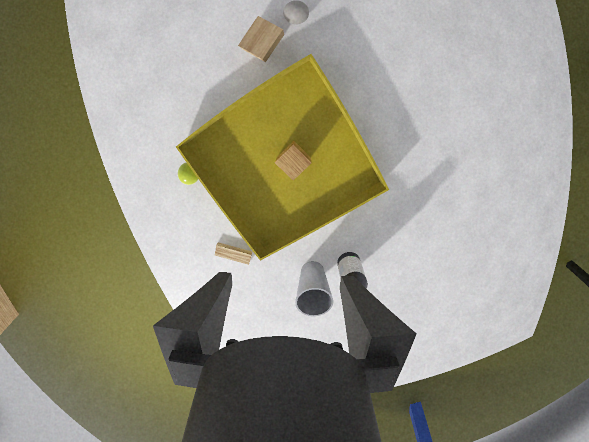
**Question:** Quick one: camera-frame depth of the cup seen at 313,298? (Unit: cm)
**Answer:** 52.0 cm

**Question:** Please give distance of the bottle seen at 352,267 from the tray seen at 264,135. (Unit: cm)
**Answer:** 27.2 cm

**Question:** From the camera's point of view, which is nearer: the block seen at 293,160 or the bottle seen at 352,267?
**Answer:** the block

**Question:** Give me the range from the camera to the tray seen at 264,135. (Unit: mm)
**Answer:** 451 mm

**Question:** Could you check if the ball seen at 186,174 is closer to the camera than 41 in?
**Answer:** yes

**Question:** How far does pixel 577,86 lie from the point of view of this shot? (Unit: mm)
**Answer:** 898 mm

